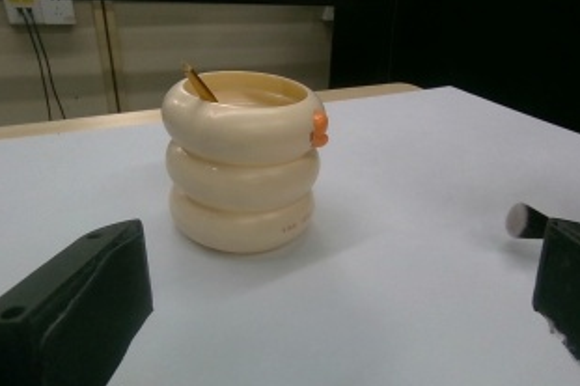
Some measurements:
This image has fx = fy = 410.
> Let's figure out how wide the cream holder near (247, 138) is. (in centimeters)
roughly 9.5 centimeters
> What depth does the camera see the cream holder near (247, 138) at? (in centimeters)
roughly 22.1 centimeters
